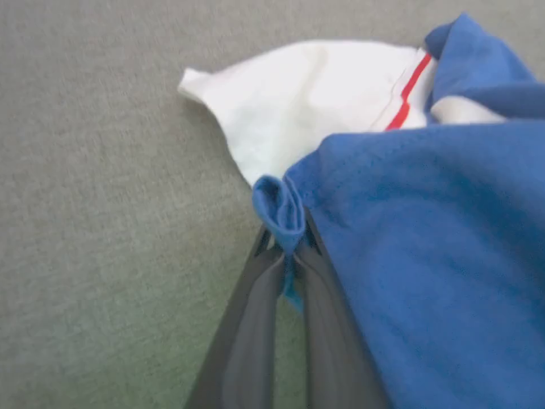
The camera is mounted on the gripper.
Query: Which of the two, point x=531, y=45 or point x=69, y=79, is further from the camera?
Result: point x=531, y=45
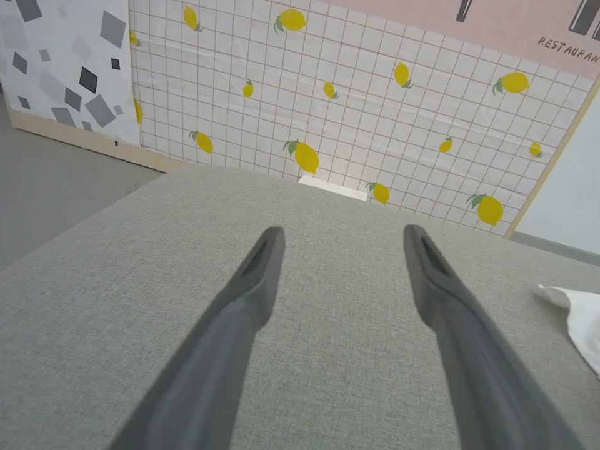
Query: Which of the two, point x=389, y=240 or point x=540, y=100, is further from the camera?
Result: point x=540, y=100
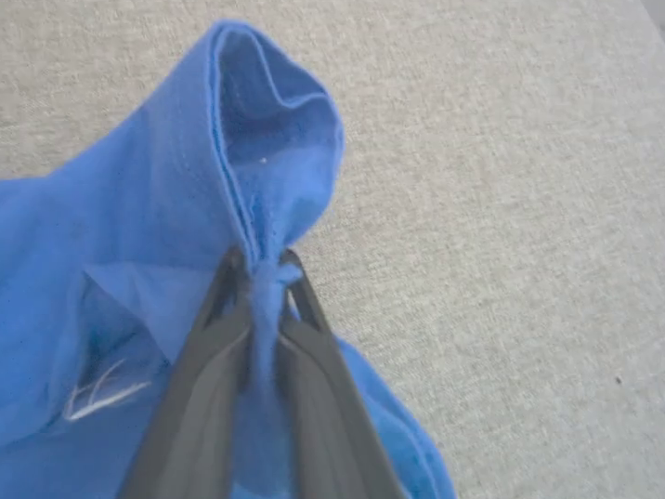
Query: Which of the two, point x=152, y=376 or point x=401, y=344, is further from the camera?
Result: point x=401, y=344
